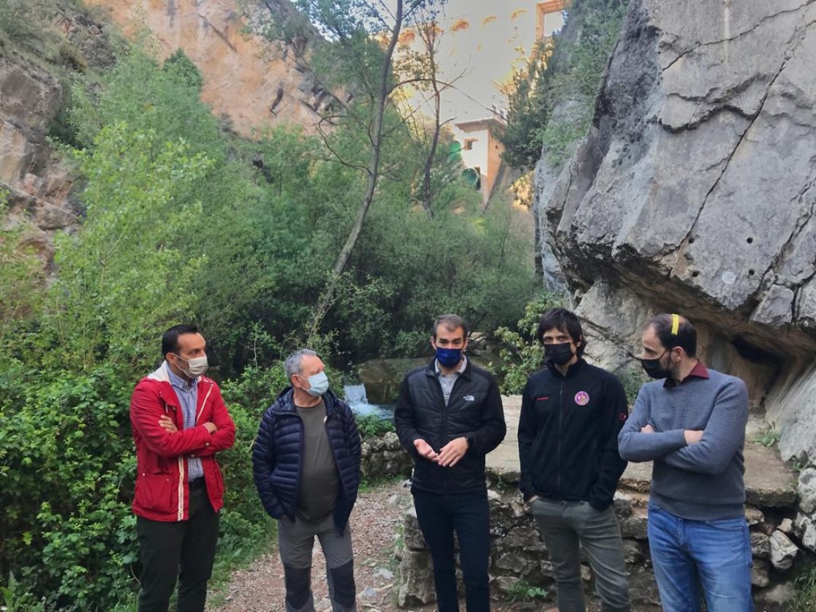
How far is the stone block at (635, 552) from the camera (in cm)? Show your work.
Endpoints: (633, 539), (633, 564)
Real size ≈ 16.1 cm
Size in pixels = 564 - 539 = 25 px
Focal length ≈ 580 px
Distance = focal length * real size / size in pixels = 580 * 16.1 / 25 = 373.5 cm
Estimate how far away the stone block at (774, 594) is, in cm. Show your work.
Endpoints: (753, 596), (793, 596)
Real size ≈ 25.0 cm
Size in pixels = 793 - 753 = 40 px
Distance = focal length * real size / size in pixels = 580 * 25.0 / 40 = 362.5 cm
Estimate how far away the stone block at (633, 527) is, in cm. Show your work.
Endpoints: (620, 527), (646, 527)
Real size ≈ 17.4 cm
Size in pixels = 646 - 620 = 26 px
Distance = focal length * real size / size in pixels = 580 * 17.4 / 26 = 388.2 cm
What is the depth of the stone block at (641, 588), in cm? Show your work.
Endpoints: (642, 565), (646, 604)
Real size ≈ 25.7 cm
Size in pixels = sqrt((646 - 642)^2 + (604 - 565)^2) = 39 px
Distance = focal length * real size / size in pixels = 580 * 25.7 / 39 = 382.2 cm
